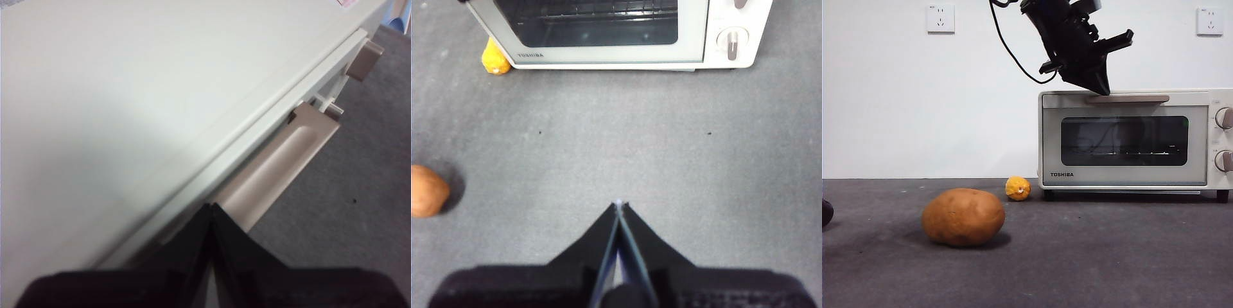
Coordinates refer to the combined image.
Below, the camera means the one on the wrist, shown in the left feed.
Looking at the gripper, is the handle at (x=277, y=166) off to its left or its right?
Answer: right
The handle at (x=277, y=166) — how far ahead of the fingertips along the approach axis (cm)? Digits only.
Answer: 3.1
